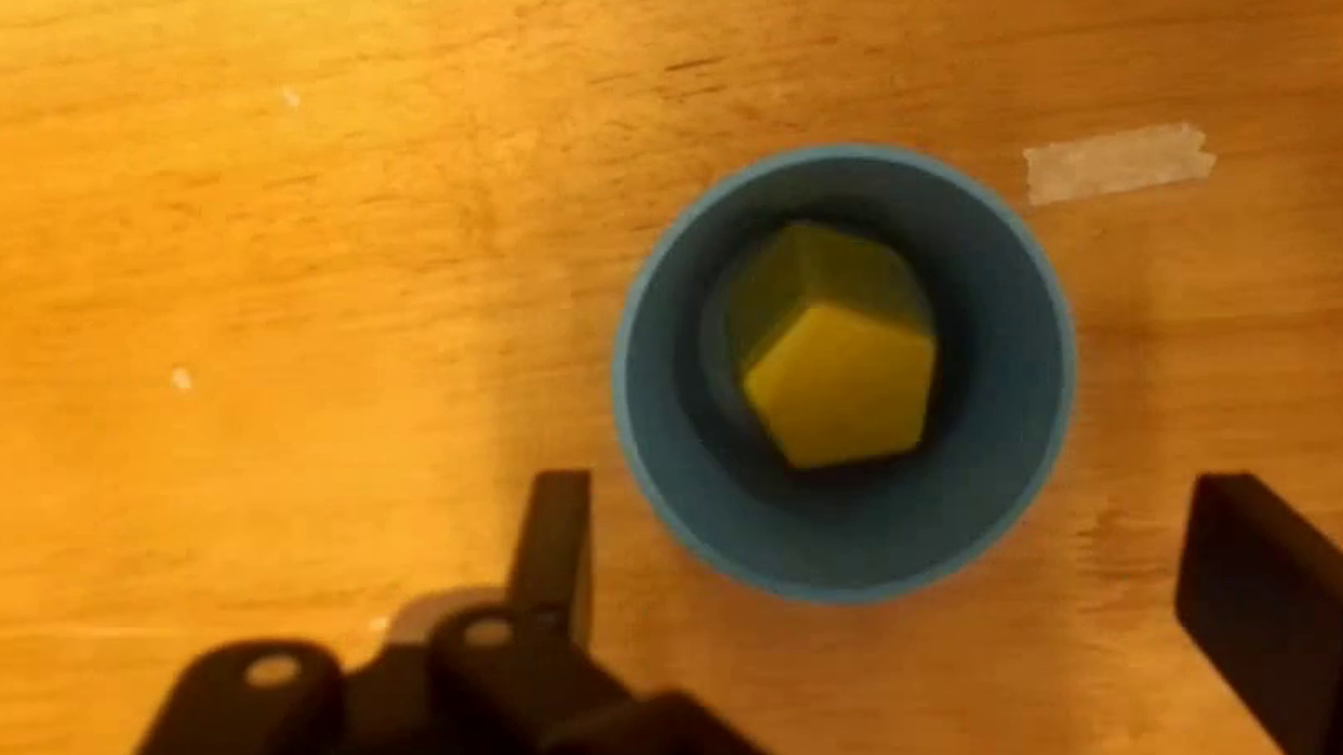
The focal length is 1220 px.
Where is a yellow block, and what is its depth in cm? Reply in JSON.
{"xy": [829, 306], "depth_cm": 22.0}
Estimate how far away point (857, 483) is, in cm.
25.0
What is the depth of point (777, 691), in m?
0.284
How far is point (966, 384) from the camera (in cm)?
24.3
